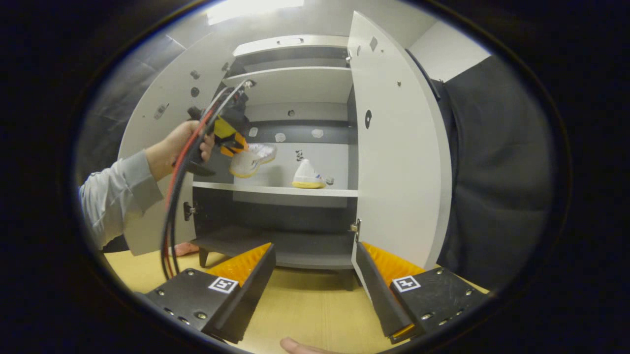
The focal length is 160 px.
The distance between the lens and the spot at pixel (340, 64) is 50.2 cm.
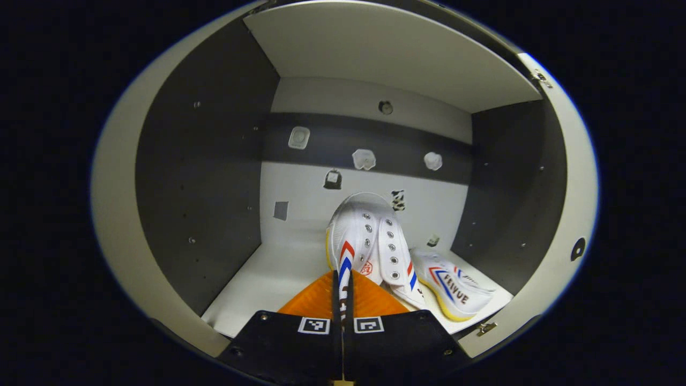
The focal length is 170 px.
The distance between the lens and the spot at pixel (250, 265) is 25.3 cm.
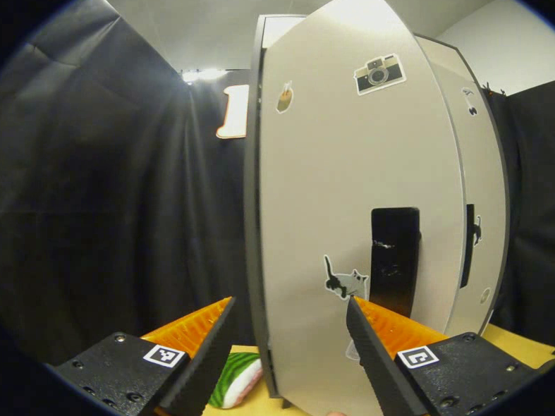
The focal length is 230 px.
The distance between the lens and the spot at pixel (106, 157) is 44.6 cm.
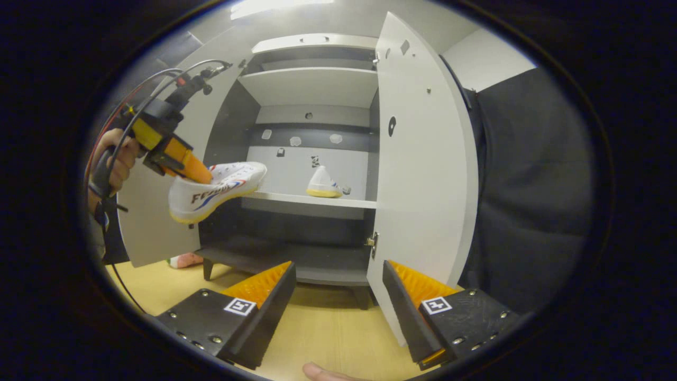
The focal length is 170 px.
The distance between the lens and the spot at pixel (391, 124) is 27.3 cm.
